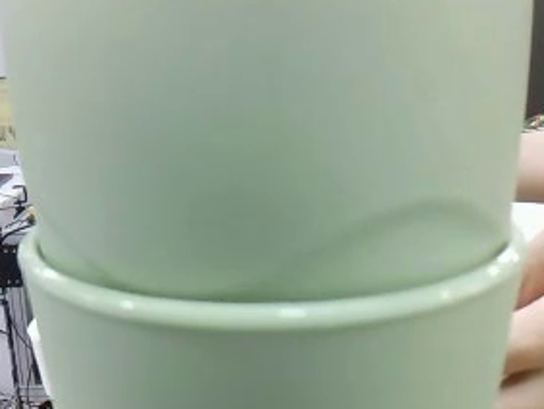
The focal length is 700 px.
* **camera-to-surface at (406, 363) distance (cm):** 7.2
* **depth reading for the surface at (284, 116) (cm):** 6.3
* **range the surface at (197, 109) to the surface at (70, 6) (cm):** 1.7
